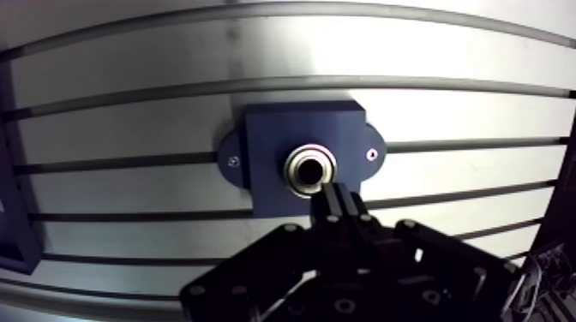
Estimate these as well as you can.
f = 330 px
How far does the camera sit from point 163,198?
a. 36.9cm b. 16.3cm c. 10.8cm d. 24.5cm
d
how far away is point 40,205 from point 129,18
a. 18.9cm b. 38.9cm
a
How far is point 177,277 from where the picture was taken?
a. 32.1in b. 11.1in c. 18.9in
b
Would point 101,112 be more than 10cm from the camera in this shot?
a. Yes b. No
a
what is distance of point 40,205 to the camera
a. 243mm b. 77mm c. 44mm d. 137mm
a
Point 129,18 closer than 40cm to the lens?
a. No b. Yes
b
